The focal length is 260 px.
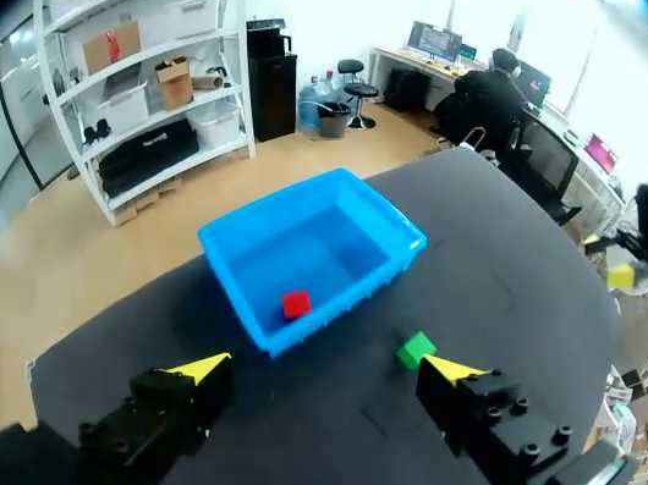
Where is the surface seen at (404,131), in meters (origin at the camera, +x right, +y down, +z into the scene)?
(0.761, -1.082, 2.233)

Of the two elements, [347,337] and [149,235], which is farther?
[149,235]

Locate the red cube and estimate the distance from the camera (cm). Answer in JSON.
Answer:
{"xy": [295, 306], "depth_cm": 27.2}

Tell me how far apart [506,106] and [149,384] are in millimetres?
1951

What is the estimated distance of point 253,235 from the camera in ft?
1.10

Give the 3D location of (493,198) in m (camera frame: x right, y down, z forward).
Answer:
(0.386, -0.109, 0.493)

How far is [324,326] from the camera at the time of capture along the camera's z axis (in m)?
0.29

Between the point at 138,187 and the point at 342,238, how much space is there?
157.5cm

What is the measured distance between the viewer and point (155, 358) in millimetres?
245

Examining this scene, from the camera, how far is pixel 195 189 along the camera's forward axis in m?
1.51

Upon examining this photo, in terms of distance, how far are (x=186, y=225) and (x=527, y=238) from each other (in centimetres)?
151.9

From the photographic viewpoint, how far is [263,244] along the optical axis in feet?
1.16

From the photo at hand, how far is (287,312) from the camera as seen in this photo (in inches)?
10.50

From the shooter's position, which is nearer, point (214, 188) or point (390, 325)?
point (390, 325)

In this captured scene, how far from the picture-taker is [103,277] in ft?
3.48

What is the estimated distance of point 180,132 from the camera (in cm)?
142.9

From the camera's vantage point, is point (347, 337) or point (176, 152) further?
point (176, 152)

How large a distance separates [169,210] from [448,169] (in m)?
1.51
